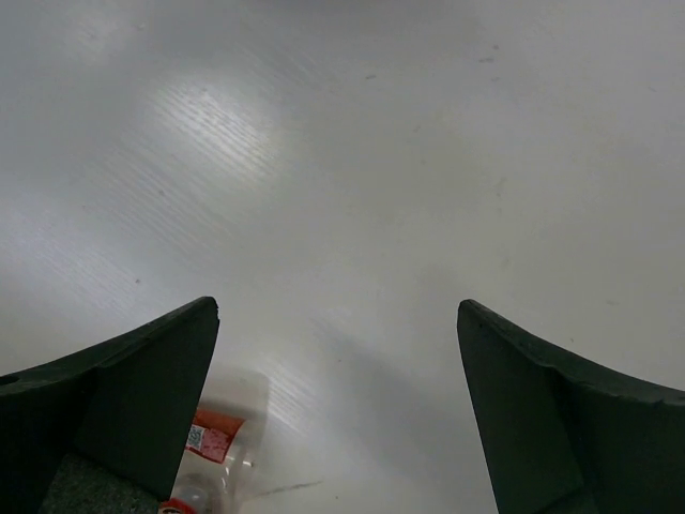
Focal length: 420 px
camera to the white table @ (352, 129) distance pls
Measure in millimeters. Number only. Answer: 283
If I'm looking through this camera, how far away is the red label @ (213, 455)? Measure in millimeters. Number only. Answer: 248
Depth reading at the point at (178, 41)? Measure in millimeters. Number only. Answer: 271
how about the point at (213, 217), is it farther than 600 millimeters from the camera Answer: No.
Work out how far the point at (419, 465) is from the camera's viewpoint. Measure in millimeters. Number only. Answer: 308
